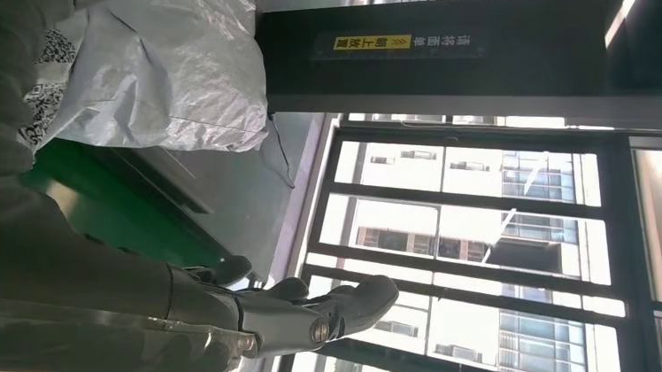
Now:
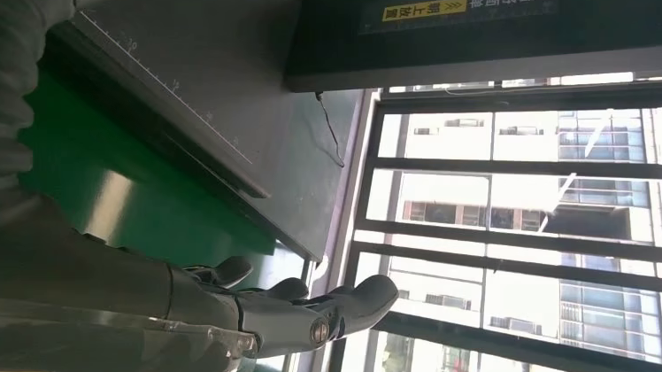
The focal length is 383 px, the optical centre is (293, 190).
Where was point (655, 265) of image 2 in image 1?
[581, 298]
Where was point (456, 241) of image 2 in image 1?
[405, 268]
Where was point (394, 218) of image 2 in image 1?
[347, 243]
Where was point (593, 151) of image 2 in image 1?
[531, 190]
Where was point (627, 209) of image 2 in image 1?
[559, 245]
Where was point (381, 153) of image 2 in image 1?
[337, 178]
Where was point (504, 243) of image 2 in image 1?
[449, 272]
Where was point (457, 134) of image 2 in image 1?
[411, 165]
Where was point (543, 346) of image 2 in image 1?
out of view
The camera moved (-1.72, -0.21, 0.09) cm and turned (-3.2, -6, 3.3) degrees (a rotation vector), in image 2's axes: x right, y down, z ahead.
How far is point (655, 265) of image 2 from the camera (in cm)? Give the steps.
Same point in image 1: (581, 298)
Lens distortion: small
With the camera's turn undone = (581, 298) rotated by (3.2, 6, -3.3) degrees = (651, 265)
Parallax in x = 651 − 655 = -4 px, too small to triangulate
Estimated depth ≈ 187.2 cm
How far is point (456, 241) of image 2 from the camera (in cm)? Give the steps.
Same point in image 1: (405, 268)
Lens distortion: small
With the camera's turn undone = (405, 268) rotated by (3.2, 6, -3.3) degrees = (453, 241)
Parallax in x = 453 − 456 = -3 px, too small to triangulate
Estimated depth ≈ 224.6 cm
